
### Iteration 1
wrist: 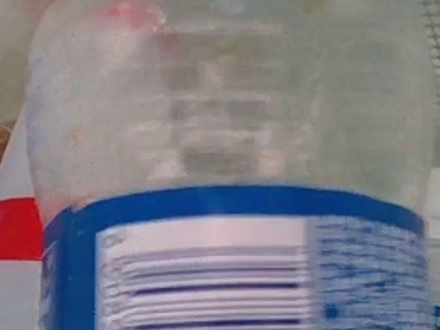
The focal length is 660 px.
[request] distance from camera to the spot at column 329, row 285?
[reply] 7.4 centimeters
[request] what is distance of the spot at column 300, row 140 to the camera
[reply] 8.4 centimeters

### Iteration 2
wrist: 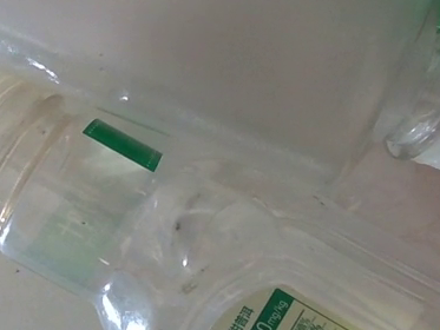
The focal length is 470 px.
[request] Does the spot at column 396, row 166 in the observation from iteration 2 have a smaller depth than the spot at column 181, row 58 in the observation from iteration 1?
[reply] Nope
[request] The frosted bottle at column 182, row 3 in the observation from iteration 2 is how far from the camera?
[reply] 8.1 centimeters
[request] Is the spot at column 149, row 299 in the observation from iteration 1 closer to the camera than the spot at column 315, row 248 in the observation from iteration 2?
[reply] Yep
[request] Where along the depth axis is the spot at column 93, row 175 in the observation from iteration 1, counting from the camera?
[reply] 8.5 centimeters
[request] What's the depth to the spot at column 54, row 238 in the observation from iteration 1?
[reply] 8.6 centimeters
